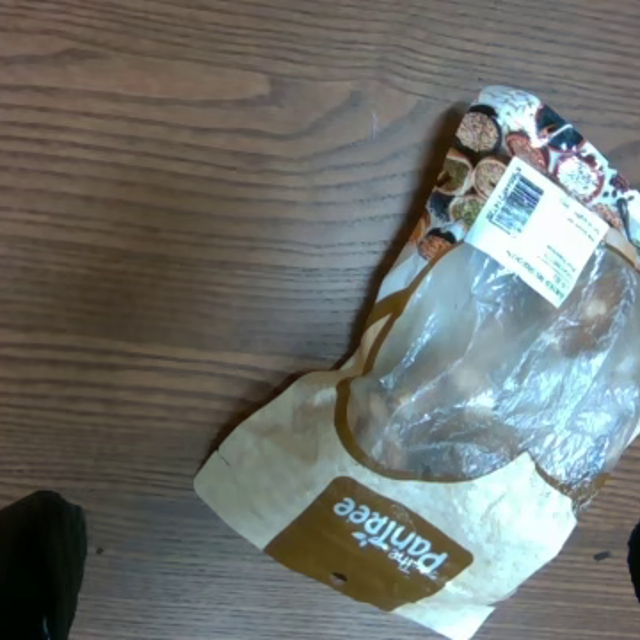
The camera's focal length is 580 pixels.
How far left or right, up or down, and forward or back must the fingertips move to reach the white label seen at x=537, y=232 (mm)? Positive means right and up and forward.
(+70, +7, +139)
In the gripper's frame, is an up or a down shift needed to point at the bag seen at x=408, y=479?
down
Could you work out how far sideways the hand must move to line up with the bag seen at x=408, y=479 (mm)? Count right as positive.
+22
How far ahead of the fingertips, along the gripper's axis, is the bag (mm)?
102
